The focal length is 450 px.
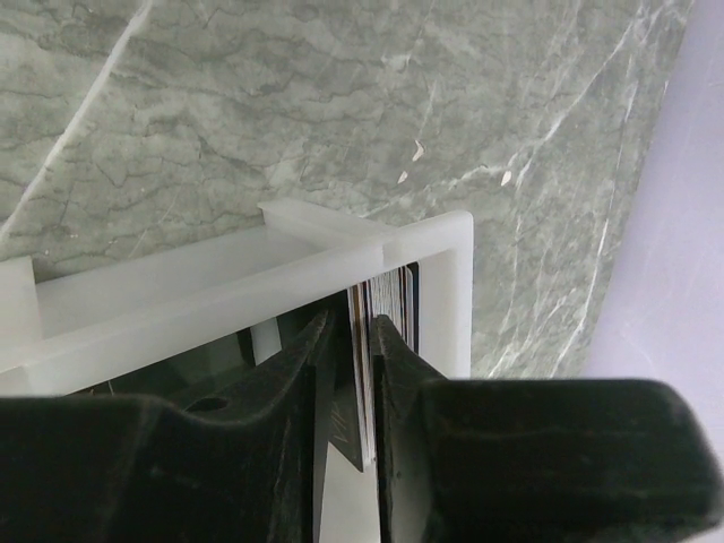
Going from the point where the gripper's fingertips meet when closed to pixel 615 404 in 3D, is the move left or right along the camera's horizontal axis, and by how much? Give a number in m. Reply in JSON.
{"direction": "right", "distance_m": 0.021}

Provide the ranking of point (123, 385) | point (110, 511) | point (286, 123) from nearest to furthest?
1. point (110, 511)
2. point (123, 385)
3. point (286, 123)

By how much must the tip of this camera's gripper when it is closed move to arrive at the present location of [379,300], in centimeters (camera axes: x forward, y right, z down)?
(-0.1, 0.6, -0.6)

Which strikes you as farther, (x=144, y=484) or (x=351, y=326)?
(x=351, y=326)

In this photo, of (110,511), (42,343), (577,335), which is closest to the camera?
(110,511)

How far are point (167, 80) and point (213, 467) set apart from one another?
5.70 inches

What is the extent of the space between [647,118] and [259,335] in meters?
0.374

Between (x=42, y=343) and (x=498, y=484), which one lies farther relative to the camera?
(x=42, y=343)

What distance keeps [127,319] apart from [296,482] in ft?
0.178

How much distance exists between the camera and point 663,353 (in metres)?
0.425

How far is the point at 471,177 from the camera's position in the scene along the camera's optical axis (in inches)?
10.09

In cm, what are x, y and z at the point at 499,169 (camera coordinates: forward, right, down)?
(27.0, 7.8, -6.0)

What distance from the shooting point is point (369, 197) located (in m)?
0.215

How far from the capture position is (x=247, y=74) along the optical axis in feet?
0.541

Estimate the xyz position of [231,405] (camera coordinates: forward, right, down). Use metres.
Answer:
(0.075, -0.024, 0.023)

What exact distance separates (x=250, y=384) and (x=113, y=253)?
97 mm

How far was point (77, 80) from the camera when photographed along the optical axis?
13.5 cm

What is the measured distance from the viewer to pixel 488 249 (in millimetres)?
284

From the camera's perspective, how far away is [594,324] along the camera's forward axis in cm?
41.7

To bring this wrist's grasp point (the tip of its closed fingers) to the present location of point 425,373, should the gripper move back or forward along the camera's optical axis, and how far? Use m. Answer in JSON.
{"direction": "back", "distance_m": 0.058}

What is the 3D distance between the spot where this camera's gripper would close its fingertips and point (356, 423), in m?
0.041

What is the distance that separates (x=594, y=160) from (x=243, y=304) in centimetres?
31.9

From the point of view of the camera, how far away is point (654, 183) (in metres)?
0.433

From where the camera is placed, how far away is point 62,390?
0.091 meters

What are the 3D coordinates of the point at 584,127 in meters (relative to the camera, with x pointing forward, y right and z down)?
(0.317, 0.154, -0.101)

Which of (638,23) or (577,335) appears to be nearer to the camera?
(638,23)

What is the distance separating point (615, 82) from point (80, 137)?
1.139 ft
